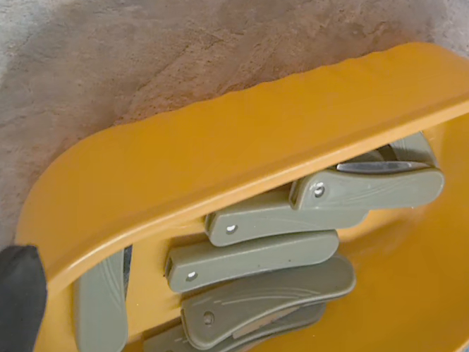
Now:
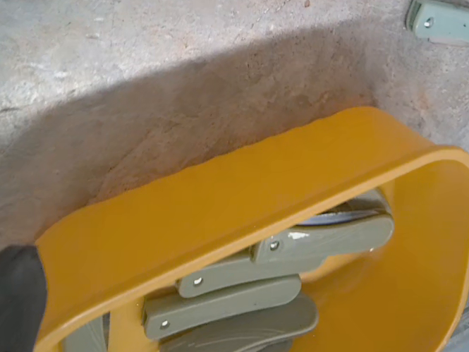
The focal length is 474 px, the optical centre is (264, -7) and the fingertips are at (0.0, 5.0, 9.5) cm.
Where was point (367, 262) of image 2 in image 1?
[408, 222]
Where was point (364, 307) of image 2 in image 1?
[404, 272]
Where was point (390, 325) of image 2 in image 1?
[433, 291]
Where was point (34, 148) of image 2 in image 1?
[54, 49]
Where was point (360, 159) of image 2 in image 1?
[425, 92]
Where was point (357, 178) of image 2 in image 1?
[420, 110]
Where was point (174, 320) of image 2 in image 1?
[201, 272]
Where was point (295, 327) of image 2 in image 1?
[331, 289]
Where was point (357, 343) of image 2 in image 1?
[397, 310]
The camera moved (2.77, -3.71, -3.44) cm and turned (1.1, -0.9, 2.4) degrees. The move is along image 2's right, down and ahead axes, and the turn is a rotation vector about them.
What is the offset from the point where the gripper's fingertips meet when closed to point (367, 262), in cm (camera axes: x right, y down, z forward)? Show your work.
Same point in image 1: (408, 222)
Lens distortion: small
Corrected for the turn = (408, 222) rotated by (-1.1, 0.9, -2.4) degrees = (427, 228)
Disparity in x = 427 - 367 = 60 px
Pixels from centre = 427 - 264 = 163 px
Depth = (focal length × move right - pixels from centre × move ahead) / disparity = (474 × 2.77 - 163 × (-3.44)) / 60 = (1312.98 - (-560.72)) / 60 = 1873.7 / 60 = 31.2 cm
Right of the camera ≈ 6.8 cm
Down from the camera ≈ 16.5 cm
From the fingertips = (right, down, depth) - fingertips = (6.8, 16.5, 31.2) - (0.0, 5.0, 9.5) = (6.8, 11.5, 21.7) cm
Between the fingers? no
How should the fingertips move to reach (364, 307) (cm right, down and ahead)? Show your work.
Same point in image 1: (404, 272)
Lens distortion: small
Corrected for the turn = (404, 272) rotated by (-1.1, 0.9, -2.4) degrees = (426, 279)
Disparity in x = 426 - 364 = 62 px
Pixels from centre = 426 - 264 = 162 px
Depth = (focal length × move right - pixels from centre × move ahead) / disparity = (474 × 2.77 - 162 × (-3.44)) / 62 = (1312.98 - (-557.28)) / 62 = 1870.26 / 62 = 30.2 cm
Right of the camera ≈ 6.5 cm
Down from the camera ≈ 18.7 cm
From the fingertips = (right, down, depth) - fingertips = (6.5, 18.7, 30.2) - (0.0, 5.0, 9.5) = (6.5, 13.7, 20.7) cm
Between the fingers? no
